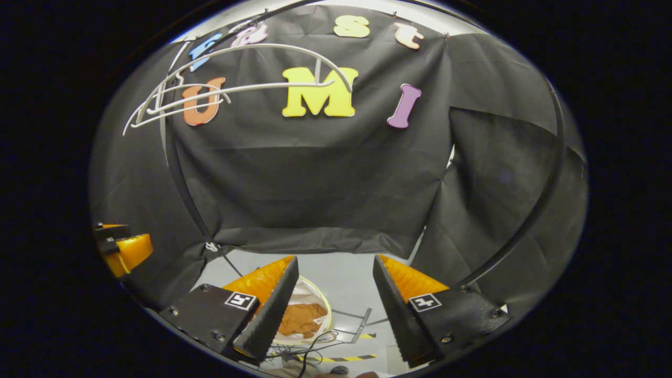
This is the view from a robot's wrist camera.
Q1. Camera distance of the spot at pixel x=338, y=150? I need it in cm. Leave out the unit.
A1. 82.9

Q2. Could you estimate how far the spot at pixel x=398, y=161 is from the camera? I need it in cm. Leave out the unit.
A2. 93.5

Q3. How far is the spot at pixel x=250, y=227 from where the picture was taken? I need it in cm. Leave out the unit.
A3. 103.0

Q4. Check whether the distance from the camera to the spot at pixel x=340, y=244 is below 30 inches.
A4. No.

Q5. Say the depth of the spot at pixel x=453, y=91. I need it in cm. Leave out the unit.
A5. 64.1

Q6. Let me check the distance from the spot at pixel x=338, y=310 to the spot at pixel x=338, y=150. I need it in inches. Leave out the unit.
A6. 41.6

